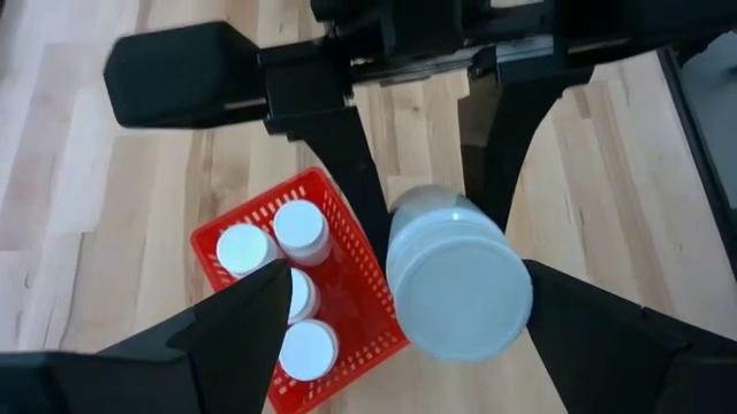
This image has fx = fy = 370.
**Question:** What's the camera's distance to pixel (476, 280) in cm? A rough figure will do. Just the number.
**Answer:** 9

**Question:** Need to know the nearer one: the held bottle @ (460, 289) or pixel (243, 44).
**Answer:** held bottle @ (460, 289)

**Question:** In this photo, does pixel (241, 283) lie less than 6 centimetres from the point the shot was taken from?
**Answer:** no

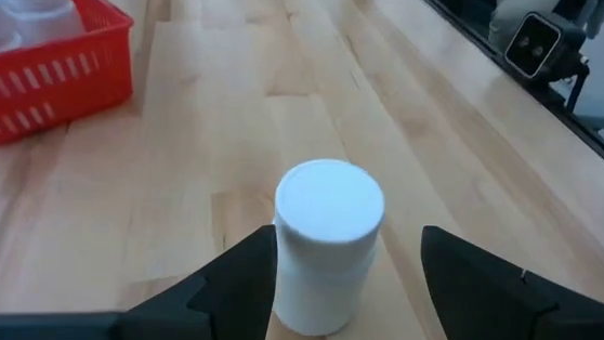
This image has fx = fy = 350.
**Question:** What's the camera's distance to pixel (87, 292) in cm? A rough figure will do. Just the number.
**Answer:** 16

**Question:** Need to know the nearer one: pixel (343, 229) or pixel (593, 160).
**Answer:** pixel (343, 229)

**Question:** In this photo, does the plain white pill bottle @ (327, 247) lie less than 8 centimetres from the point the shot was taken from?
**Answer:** no

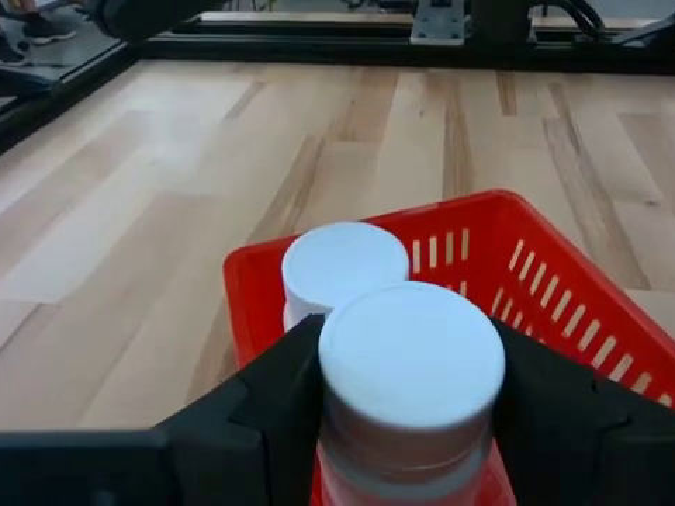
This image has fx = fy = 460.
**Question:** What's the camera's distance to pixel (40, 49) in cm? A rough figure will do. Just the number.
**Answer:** 307

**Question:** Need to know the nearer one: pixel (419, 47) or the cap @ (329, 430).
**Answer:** cap @ (329, 430)

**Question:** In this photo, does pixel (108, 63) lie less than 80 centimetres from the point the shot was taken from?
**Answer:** yes

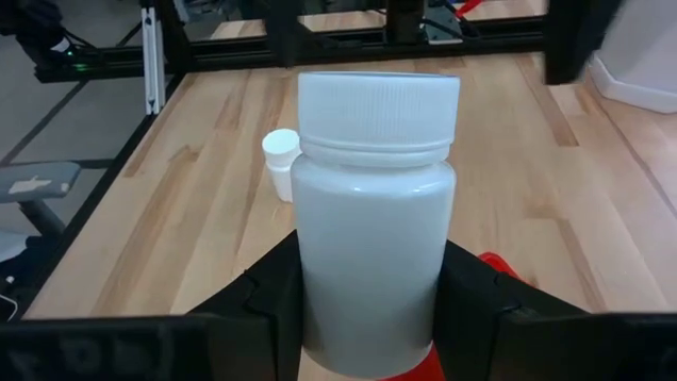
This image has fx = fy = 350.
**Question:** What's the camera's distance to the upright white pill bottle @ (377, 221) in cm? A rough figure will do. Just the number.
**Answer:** 7

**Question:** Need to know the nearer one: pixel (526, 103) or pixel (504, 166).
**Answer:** pixel (504, 166)

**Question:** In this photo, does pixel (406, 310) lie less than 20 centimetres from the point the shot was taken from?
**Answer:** yes

